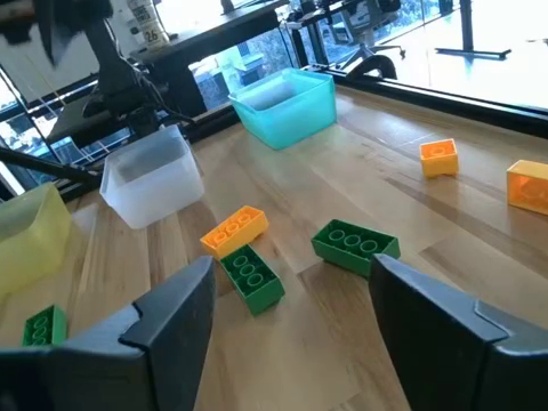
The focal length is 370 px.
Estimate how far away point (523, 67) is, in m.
2.625
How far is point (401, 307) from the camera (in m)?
0.085
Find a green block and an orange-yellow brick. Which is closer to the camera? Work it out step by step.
Green block: at (347, 243), depth ≈ 30.1 cm
Orange-yellow brick: at (438, 152), depth ≈ 35.8 cm
Comparison: 30.1 < 35.8
Closer to the camera: green block
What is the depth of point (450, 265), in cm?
27.1
